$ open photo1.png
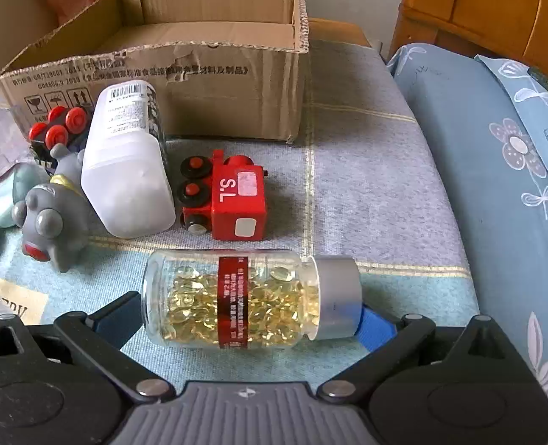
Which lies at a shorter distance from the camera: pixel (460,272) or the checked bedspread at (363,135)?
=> The closer one is pixel (460,272).
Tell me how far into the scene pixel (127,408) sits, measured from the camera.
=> The camera is 4.9 centimeters from pixel (127,408).
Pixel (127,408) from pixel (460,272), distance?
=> That's roughly 20.0 centimeters.
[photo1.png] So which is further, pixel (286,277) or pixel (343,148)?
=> The more distant is pixel (343,148).
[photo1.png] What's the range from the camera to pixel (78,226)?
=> Its depth is about 15.8 centimeters.
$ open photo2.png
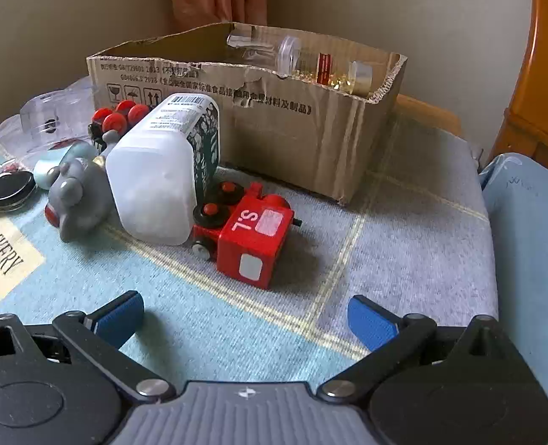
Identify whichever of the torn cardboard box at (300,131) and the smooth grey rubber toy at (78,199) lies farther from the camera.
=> The torn cardboard box lies farther out.
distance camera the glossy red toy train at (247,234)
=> Around 15.1 centimeters.
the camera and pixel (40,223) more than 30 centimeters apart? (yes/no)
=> No
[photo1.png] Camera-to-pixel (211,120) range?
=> Close to 21.5 centimeters.
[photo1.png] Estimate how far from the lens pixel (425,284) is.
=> About 17.6 centimeters.
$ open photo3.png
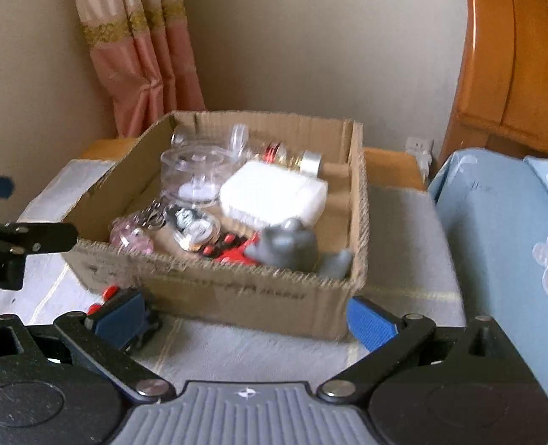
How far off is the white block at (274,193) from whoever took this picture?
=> Approximately 28.1 centimeters.
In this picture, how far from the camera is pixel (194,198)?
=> The camera is 32.9 centimeters from pixel (194,198).
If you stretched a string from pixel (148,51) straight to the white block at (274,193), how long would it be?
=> Somewhere around 53.9 centimeters.
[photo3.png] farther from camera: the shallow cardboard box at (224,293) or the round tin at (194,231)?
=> the round tin
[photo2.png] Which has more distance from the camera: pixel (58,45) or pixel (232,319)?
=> pixel (58,45)
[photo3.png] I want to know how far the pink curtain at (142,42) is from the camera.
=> Approximately 56.4 centimeters.
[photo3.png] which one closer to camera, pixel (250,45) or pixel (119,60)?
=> Pixel (119,60), by the look of it.
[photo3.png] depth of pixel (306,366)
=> That's 22.6 centimeters.
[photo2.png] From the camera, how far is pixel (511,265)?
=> Around 35.0 centimeters.
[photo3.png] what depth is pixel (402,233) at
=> Approximately 32.8 centimeters.
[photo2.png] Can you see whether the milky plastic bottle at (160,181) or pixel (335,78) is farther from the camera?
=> The more distant is pixel (335,78).
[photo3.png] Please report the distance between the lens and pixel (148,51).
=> That's 58.4 centimeters.
